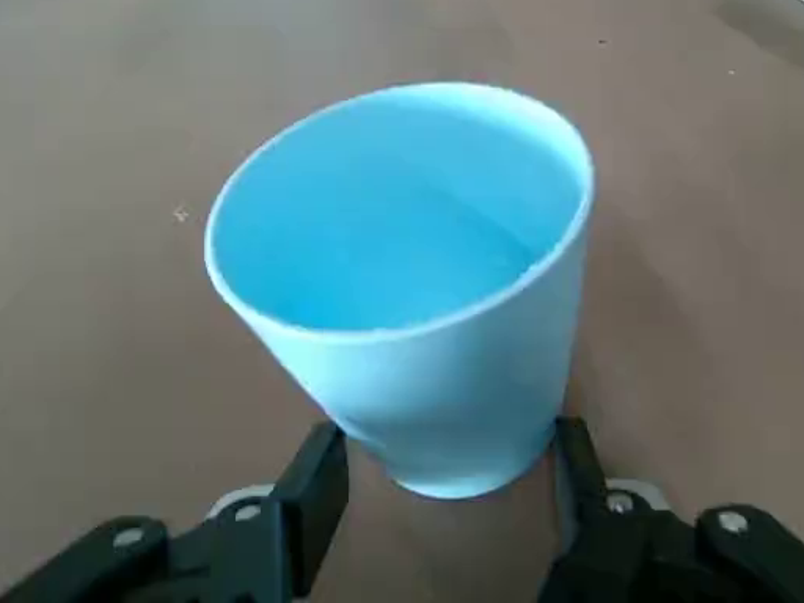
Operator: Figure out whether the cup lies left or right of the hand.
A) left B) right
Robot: A)
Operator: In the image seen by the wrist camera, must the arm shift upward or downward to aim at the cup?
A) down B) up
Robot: B)
